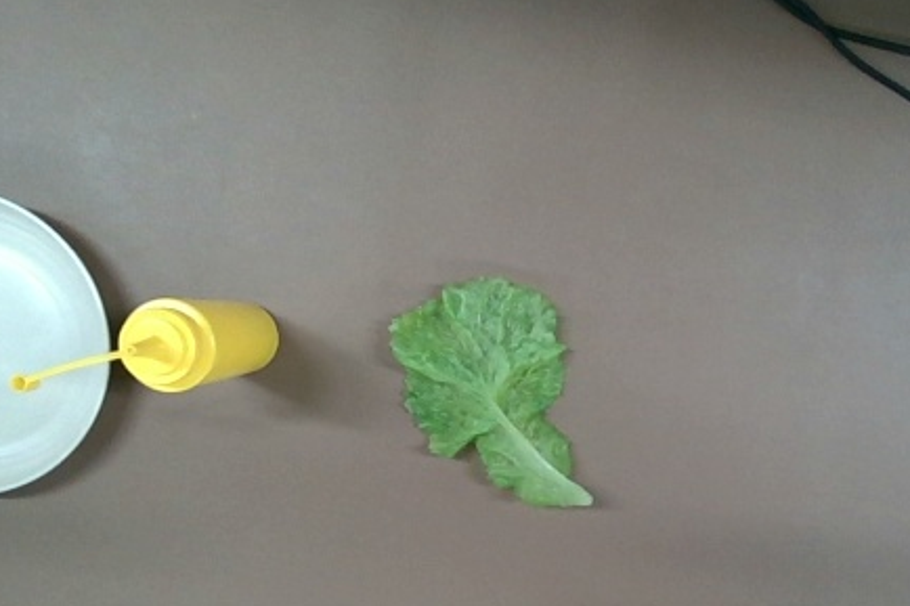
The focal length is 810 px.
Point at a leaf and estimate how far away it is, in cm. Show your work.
Pixel: (477, 349)
Opposite edges: (467, 283), (503, 487)
Apparent span = √((503 - 467)² + (487 - 283)²) = 207 px
Actual span ≈ 13.9 cm
Distance from the camera = focal length · actual span / apparent span = 810 · 13.9 / 207 = 54.4 cm
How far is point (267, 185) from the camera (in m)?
0.537
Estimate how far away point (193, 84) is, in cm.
52.7
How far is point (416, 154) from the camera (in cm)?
53.8
